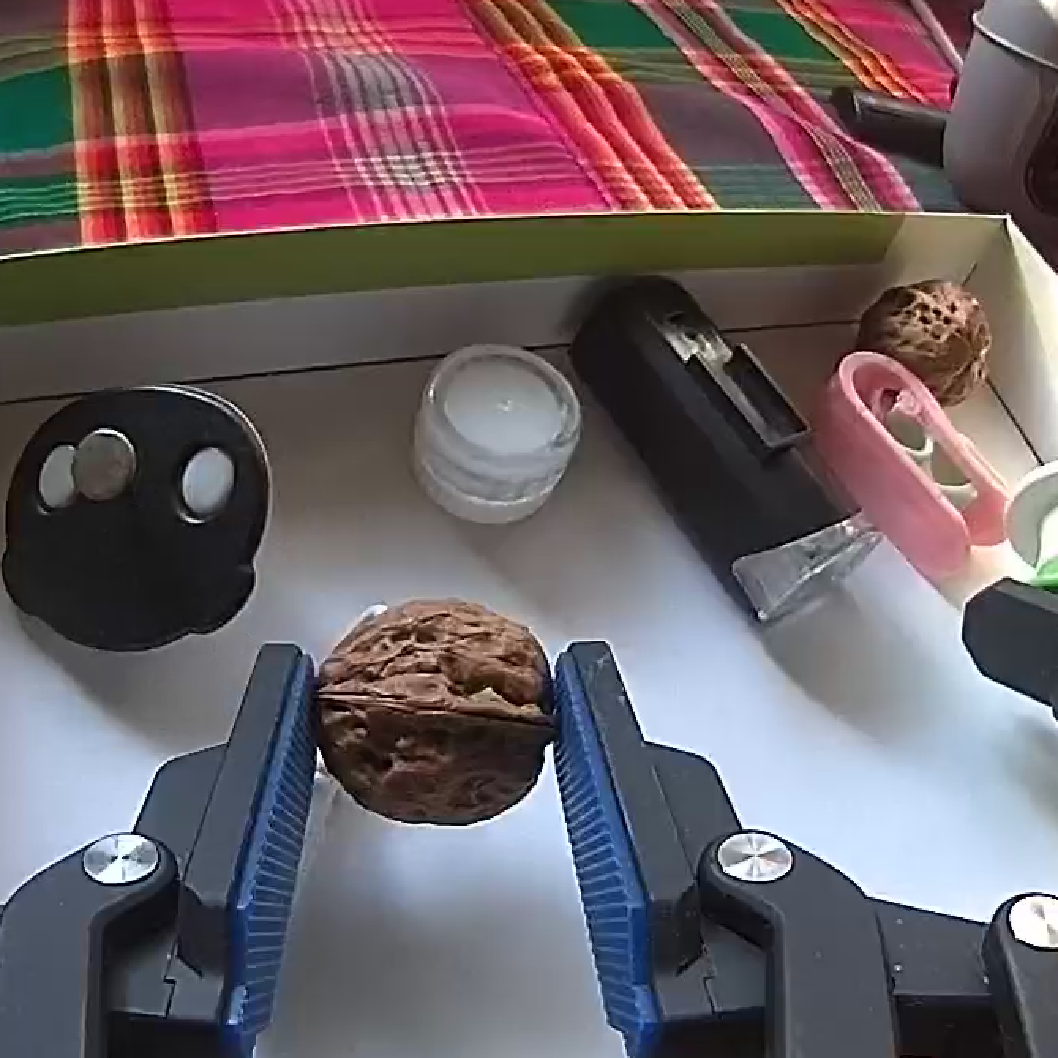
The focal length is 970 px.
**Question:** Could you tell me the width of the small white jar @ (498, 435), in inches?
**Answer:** 1.1 inches.

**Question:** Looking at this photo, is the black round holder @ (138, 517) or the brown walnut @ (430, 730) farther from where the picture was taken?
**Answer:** The black round holder.

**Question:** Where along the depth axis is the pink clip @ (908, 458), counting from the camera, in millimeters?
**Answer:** 172 millimeters.

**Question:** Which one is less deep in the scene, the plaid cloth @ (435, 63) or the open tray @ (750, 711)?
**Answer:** The open tray.

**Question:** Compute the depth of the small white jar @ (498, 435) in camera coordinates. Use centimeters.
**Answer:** 16.0 centimeters.

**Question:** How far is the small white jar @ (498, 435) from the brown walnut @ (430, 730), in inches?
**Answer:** 2.4 inches.

